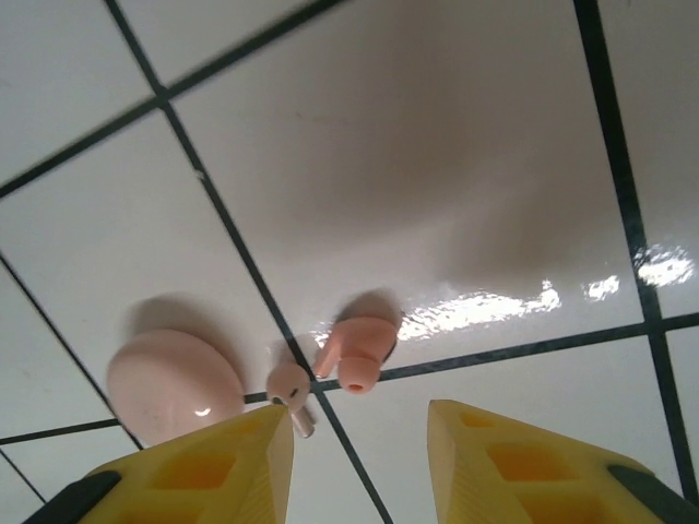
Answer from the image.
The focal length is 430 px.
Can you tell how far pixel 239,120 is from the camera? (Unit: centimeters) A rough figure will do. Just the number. 11
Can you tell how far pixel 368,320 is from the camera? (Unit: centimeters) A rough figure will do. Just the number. 12
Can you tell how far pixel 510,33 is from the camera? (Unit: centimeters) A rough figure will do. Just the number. 9
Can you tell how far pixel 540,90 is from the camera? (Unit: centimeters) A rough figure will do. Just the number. 9
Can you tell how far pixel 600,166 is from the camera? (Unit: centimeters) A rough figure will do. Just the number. 9
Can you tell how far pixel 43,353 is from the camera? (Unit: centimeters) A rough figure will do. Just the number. 18
